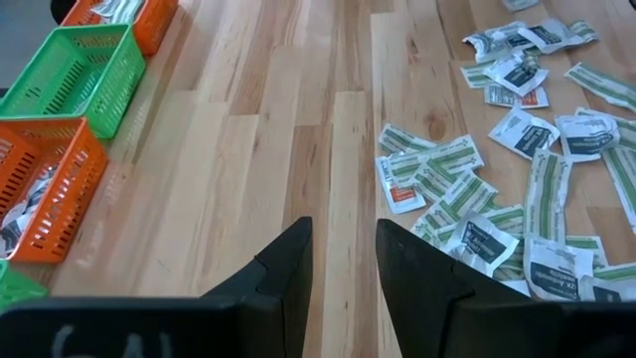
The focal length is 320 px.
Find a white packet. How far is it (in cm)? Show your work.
Location: (524, 133)
Edge pixels: (502, 120), (548, 147)
Apparent size = √((548 - 502)² + (147 - 120)²) = 53 px
Real size ≈ 4.9 cm
Depth = focal length · real size / apparent size = 320 · 4.9 / 53 = 29.6 cm
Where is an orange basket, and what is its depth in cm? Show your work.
Location: (52, 142)
Edge pixels: (53, 119), (53, 262)
Apparent size = 262 - 119 = 143 px
Real size ≈ 14.8 cm
Depth = focal length · real size / apparent size = 320 · 14.8 / 143 = 33.1 cm
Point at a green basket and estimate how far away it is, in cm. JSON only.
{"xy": [78, 80], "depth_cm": 43.3}
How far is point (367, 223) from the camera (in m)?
0.29
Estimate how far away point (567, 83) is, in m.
0.34
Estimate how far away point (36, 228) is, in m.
0.28
